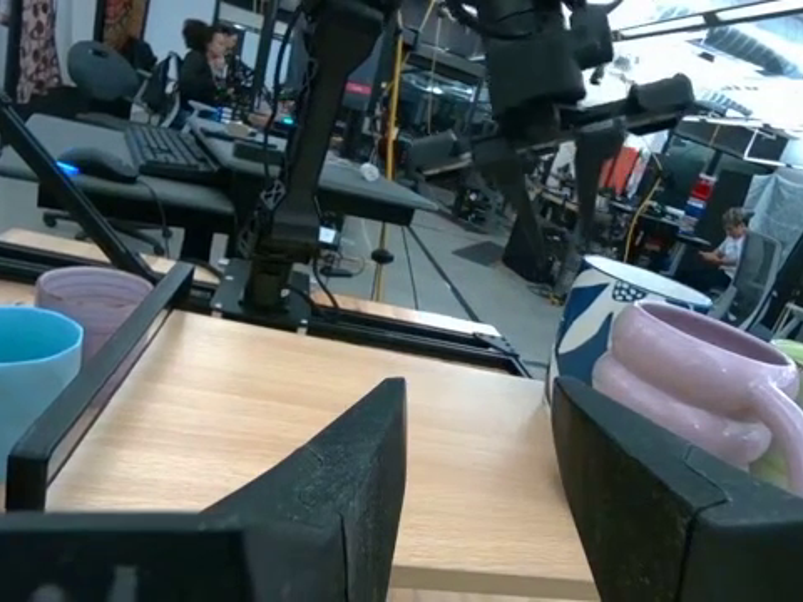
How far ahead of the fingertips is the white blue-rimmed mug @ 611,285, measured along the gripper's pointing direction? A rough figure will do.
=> The fingertips would come level with the white blue-rimmed mug @ 611,285 after a forward move of 8 in.
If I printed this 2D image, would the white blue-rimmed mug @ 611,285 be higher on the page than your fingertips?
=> Yep.
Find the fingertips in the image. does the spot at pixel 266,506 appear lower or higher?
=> The spot at pixel 266,506 is lower in the image.
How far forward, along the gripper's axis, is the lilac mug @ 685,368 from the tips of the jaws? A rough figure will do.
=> The forward distance from the fingertips along the tool axis to the lilac mug @ 685,368 is 4 in.
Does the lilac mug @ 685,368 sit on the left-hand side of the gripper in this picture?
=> nope
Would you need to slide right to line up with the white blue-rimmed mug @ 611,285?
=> yep
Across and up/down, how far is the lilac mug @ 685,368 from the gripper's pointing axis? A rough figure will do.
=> In the tool frame, pointing the fingers straight at the lilac mug @ 685,368 calls for a shift of 4 in to the right and 2 in down.
